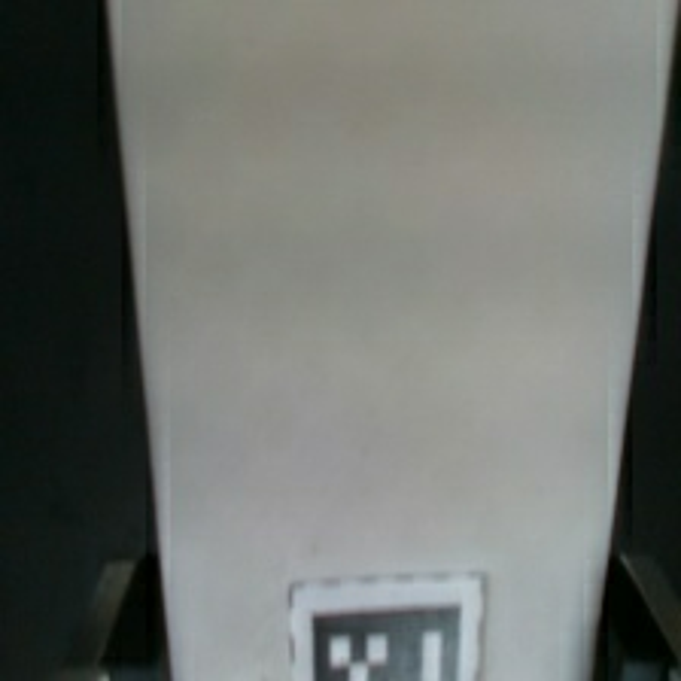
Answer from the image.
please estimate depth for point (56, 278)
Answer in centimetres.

21.0 centimetres, roughly.

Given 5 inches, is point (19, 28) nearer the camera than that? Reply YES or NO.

NO

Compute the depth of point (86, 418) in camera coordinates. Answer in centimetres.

22.2 centimetres.

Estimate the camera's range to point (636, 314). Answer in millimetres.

Roughly 257 millimetres from the viewpoint.

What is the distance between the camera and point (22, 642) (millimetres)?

Depth: 234 millimetres.

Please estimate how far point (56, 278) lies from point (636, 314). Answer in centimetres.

About 28.5 centimetres.

